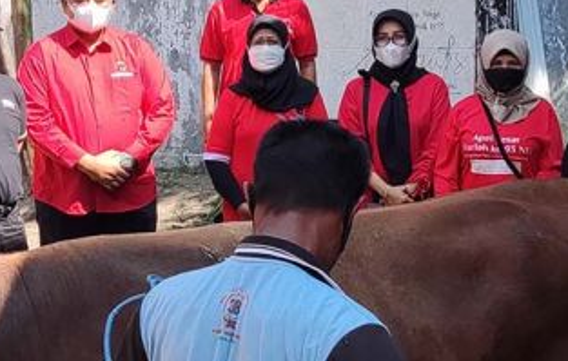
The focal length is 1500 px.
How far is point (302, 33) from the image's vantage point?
717cm

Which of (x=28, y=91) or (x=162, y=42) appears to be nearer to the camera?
(x=28, y=91)

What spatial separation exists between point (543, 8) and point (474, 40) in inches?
134

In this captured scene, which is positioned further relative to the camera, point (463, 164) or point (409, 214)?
point (463, 164)

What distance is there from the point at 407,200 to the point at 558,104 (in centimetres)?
586

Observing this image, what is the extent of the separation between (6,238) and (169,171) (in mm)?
6629

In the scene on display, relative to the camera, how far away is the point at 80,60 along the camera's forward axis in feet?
21.0

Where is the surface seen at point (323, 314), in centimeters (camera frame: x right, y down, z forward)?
(7, 22, 251)

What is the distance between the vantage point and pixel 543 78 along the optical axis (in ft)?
37.8

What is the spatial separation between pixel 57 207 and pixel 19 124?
398 millimetres

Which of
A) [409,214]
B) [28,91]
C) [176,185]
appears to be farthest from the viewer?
[176,185]

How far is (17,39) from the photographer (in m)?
11.6

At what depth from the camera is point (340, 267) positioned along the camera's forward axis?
3940 mm

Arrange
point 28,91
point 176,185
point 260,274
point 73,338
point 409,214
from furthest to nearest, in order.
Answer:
point 176,185 → point 28,91 → point 409,214 → point 73,338 → point 260,274

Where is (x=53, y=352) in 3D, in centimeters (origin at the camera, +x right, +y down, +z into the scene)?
(-55, 41, 357)

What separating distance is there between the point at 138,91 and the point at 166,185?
5819 millimetres

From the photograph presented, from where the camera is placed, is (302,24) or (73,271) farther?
(302,24)

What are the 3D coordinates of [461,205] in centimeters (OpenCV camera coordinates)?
(50, 7, 430)

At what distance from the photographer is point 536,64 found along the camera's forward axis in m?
11.5

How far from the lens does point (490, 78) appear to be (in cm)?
662

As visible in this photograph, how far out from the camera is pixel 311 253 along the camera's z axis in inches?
106

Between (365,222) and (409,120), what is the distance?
8.60ft

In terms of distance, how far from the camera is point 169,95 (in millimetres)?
6640
